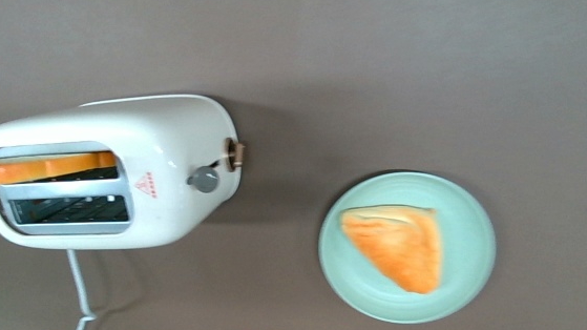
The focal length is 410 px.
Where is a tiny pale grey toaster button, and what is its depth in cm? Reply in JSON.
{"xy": [204, 178], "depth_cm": 35.6}
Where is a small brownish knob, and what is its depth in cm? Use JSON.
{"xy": [235, 153], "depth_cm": 45.8}
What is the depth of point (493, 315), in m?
0.516
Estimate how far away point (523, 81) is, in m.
0.418
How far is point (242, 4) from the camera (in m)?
0.441
